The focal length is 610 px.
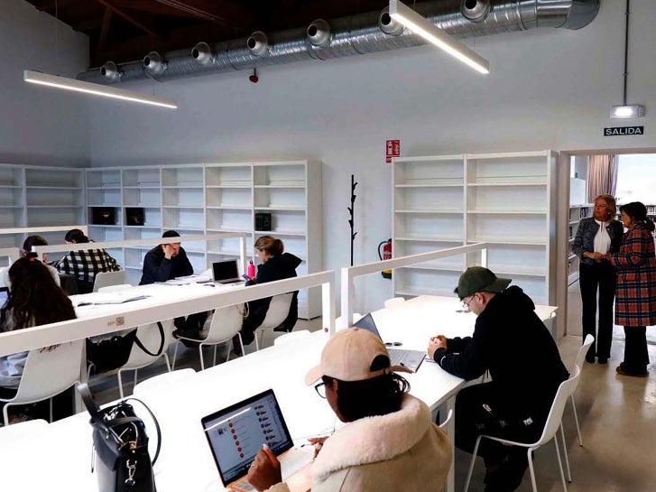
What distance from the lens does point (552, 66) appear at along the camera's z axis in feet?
19.7

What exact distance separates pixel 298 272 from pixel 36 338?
20.5ft

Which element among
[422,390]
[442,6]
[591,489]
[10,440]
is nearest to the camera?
[10,440]

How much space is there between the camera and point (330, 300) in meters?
3.02

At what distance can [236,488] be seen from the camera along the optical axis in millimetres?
1729

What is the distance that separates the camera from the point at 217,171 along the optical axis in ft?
27.8

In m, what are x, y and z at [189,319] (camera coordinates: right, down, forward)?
(-1.13, 0.60, 4.96)

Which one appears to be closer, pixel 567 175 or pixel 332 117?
pixel 567 175

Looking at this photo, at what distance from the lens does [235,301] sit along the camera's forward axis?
90.6 inches

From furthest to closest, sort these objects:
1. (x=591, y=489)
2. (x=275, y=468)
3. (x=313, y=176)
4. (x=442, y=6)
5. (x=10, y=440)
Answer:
1. (x=313, y=176)
2. (x=442, y=6)
3. (x=591, y=489)
4. (x=10, y=440)
5. (x=275, y=468)

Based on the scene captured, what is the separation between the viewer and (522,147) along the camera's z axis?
6.27 m

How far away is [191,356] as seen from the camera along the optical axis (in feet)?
18.7

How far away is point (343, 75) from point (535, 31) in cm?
228

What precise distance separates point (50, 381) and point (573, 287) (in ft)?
27.6

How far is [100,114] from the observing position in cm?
1000

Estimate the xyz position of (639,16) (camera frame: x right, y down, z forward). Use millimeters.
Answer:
(2853, -2096, 5571)

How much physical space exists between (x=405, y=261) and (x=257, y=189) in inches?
183

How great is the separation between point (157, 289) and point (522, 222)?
12.2 feet

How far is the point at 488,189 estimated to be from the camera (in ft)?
21.3

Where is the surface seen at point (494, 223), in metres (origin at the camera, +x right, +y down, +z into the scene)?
(1.78, -0.24, 6.48)

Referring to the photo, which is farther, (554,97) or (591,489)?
(554,97)

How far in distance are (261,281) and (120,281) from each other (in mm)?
1633

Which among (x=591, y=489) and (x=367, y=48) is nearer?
(x=591, y=489)
